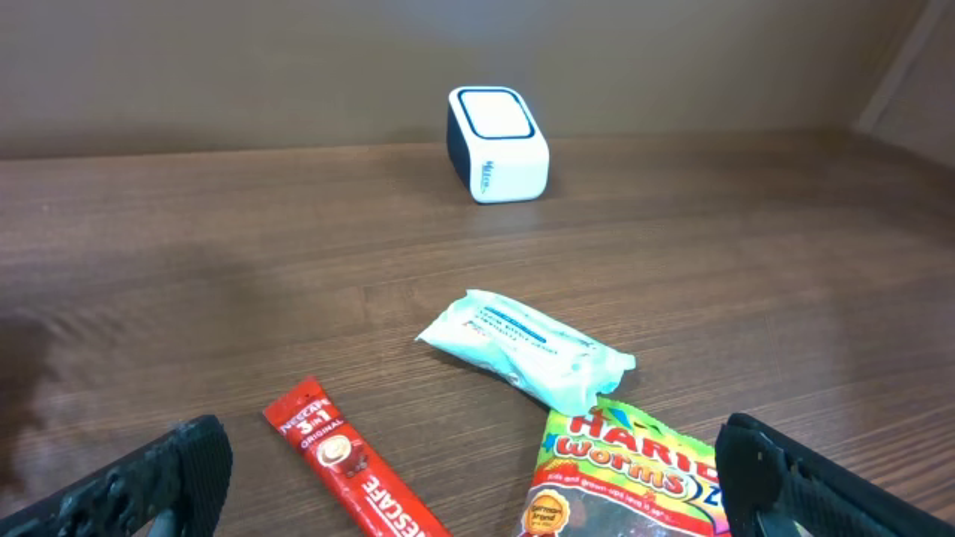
If the colourful candy bag located at <624, 484> were picked up and set down at the red sachet, it would have traveled across the image to the left.
The way the colourful candy bag located at <624, 484> must go, vertically in the frame, to land at the light blue packet is up.
For the light blue packet versus the red sachet in the camera frame, the vertical direction is up.
